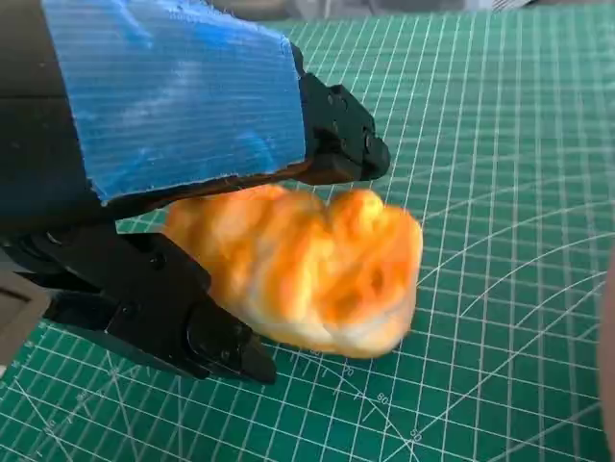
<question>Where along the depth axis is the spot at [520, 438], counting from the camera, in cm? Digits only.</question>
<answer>11.9</answer>
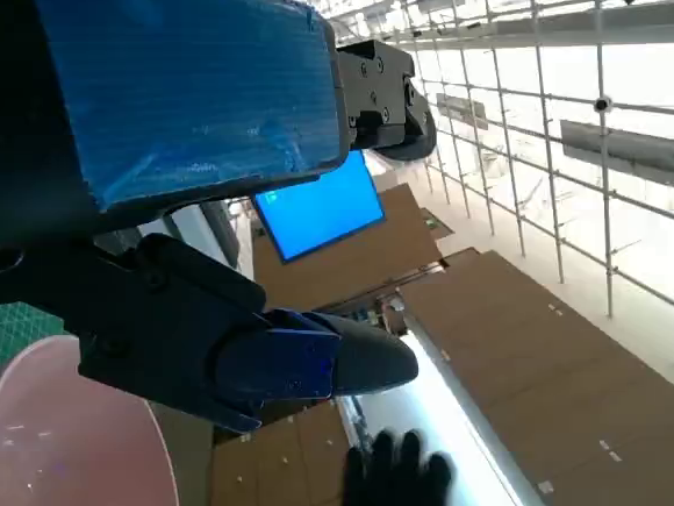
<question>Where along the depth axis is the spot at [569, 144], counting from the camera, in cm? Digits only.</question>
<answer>326.2</answer>
